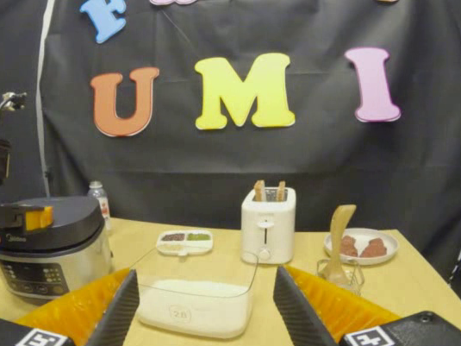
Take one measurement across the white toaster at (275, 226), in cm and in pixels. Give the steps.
Actual size ≈ 12.5 cm
Endpoints: (241, 226), (294, 226)
Size in the image = 294 - 241 = 53 px
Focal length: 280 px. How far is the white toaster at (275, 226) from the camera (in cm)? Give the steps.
Depth = focal length · actual size / size in the image = 280 · 12.5 / 53 = 66.0 cm
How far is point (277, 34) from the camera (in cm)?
91.3
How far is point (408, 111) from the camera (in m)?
0.750
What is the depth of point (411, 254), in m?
0.531
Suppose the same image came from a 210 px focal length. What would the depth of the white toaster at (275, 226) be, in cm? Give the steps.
Depth = focal length · actual size / size in the image = 210 · 12.5 / 53 = 49.5 cm
